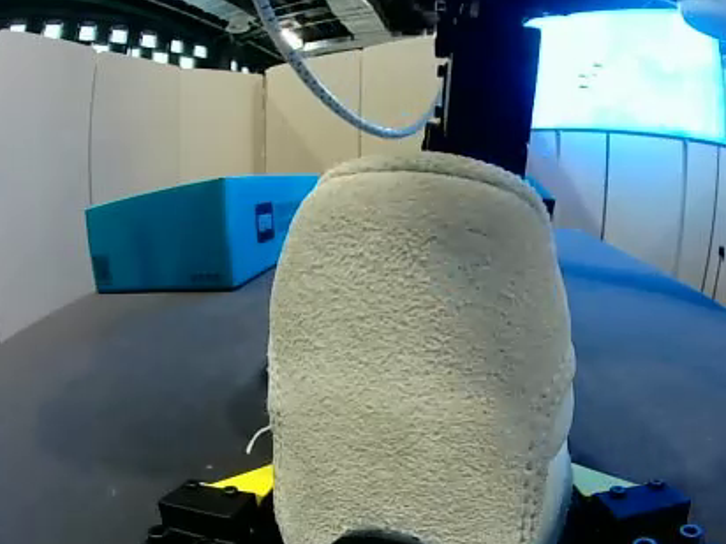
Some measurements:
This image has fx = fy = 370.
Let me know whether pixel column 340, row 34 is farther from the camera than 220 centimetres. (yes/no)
Yes
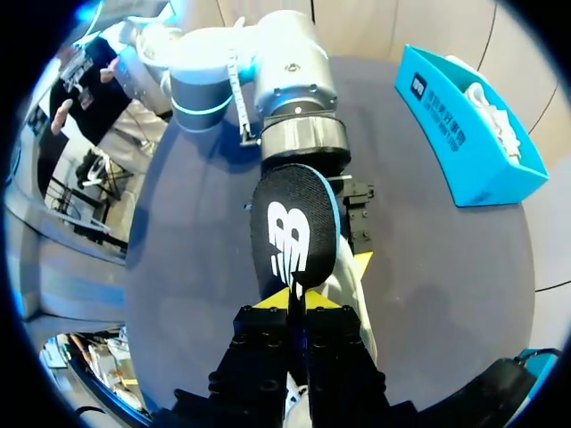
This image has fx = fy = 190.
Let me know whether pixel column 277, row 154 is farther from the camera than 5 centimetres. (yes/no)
Yes
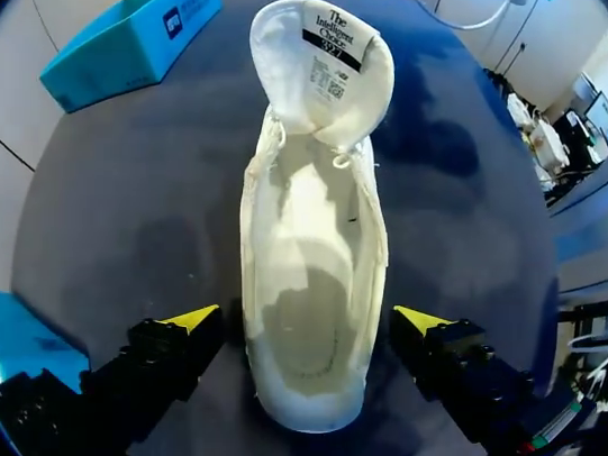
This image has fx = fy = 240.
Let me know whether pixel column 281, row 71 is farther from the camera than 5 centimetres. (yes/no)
Yes
